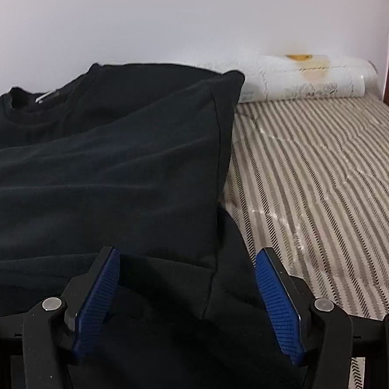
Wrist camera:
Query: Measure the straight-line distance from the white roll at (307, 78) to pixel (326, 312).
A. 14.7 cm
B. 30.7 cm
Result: B
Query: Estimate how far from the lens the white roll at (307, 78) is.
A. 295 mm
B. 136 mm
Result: A
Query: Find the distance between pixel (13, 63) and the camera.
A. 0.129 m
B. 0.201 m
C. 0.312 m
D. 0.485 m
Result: C
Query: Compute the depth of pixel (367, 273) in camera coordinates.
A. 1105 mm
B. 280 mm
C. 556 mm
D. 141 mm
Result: D
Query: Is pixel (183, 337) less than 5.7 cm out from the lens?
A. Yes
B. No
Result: B
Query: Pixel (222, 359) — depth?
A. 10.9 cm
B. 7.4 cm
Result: A
